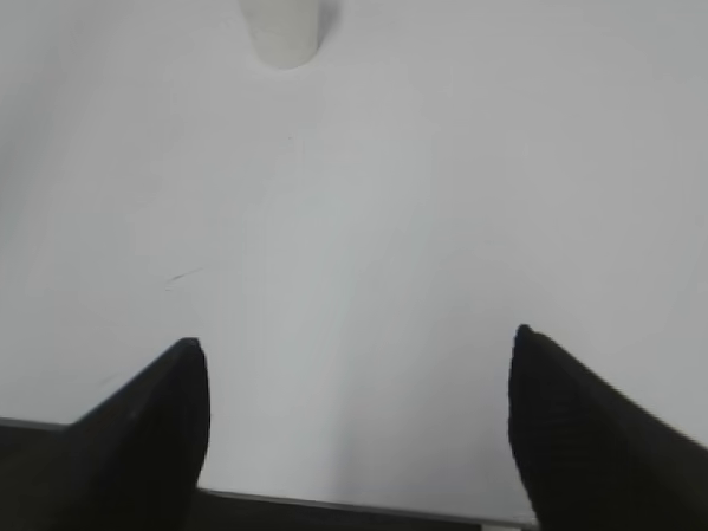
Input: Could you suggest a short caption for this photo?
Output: Gripper above a nearly bare white tabletop
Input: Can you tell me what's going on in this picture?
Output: Two dark gripper fingers reach over a mostly empty white surface with a dark mark on it, and a pale, cup-like object is partly visible at the top edge.
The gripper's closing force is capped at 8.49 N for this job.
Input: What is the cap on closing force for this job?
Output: 8.49 N
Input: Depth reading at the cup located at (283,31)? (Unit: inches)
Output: 17.4 inches
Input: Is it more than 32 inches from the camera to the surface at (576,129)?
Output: No
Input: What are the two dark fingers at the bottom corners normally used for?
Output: Gripping and picking up objects
